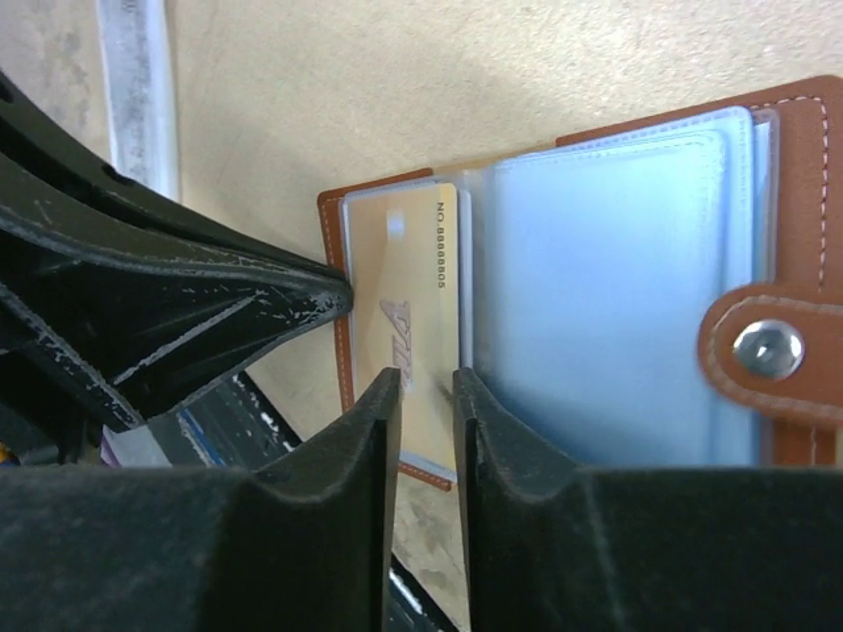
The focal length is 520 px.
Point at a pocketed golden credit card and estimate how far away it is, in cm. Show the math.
Location: (402, 253)
Opposite edges: (400, 190), (403, 449)
Apparent size = sqrt((403 - 400)**2 + (449 - 190)**2) = 259 px
True size ~ 8.9 cm
Depth = focal length * true size / apparent size = 520 * 8.9 / 259 = 17.9 cm
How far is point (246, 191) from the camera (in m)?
0.232
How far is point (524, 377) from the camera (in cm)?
14.2
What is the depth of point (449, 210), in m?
0.150
